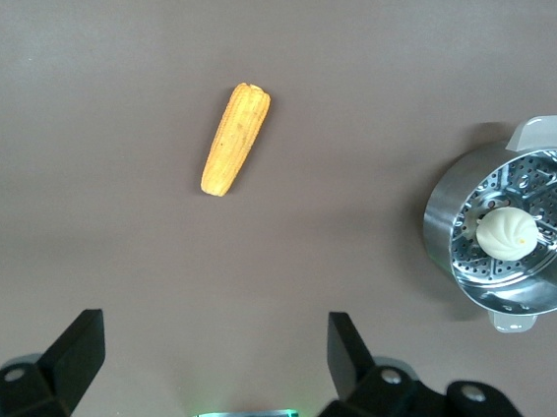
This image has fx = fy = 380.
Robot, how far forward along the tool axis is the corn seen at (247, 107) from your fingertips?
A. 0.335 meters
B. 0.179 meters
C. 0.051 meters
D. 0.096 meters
A
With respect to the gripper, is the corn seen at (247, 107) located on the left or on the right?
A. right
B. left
A
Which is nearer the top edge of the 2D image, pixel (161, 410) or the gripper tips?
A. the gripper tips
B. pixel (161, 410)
A
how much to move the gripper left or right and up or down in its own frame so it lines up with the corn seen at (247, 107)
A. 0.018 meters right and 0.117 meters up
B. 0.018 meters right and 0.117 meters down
A
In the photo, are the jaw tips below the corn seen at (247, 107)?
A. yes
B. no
A
